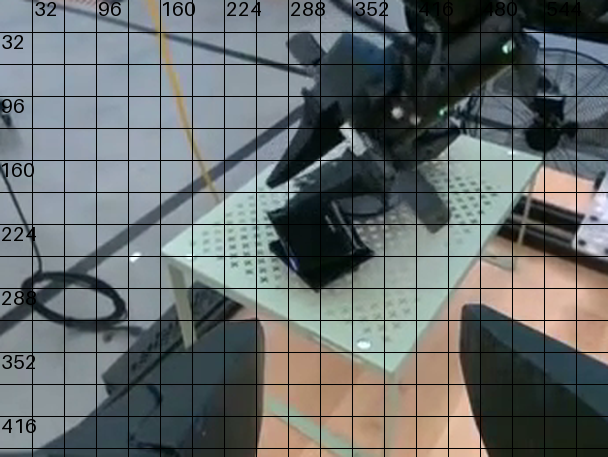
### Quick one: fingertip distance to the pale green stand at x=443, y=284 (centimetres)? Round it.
around 36 cm

